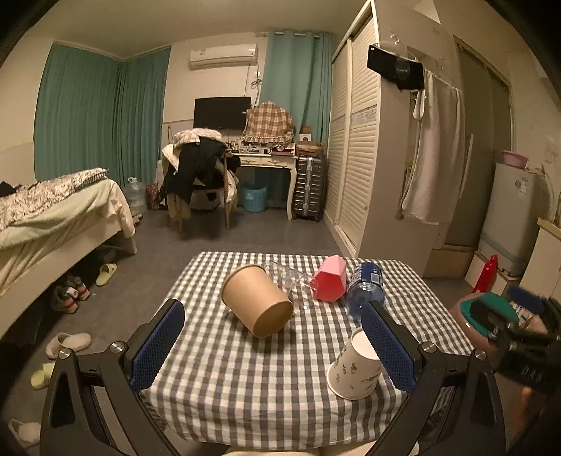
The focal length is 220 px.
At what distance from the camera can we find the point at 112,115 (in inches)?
89.51

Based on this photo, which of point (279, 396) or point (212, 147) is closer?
point (279, 396)

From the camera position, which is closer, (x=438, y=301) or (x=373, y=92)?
(x=438, y=301)

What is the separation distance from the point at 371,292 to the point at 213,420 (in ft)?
1.009

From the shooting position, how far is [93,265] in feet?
4.068

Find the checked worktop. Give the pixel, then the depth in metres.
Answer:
[245,368], 0.253 metres

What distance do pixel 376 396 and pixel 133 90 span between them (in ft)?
13.115

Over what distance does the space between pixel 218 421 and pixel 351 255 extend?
145.5 centimetres

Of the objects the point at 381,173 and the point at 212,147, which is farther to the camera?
the point at 212,147

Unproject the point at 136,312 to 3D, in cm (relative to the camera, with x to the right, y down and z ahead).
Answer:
(-71.9, 38.3, 93.3)

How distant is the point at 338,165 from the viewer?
200.2 cm

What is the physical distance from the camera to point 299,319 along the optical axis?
13.75 inches

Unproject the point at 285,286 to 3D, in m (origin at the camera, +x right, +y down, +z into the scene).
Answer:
(0.026, 0.090, 0.412)

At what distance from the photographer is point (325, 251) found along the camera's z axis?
176.0cm

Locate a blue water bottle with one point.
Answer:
(365, 286)

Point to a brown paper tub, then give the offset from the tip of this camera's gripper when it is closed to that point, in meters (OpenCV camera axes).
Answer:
[258, 302], offset (-0.019, 0.050, 0.156)

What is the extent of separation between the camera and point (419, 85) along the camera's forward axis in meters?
0.808

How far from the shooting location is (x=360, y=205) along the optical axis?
144.7 centimetres

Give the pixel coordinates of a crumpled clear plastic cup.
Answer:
(288, 281)

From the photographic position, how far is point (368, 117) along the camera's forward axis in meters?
1.265

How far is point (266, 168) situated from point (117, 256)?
6.331 feet

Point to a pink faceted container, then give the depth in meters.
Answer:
(330,282), 0.381 meters

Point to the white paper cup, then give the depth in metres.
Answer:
[354,368], 0.193 metres
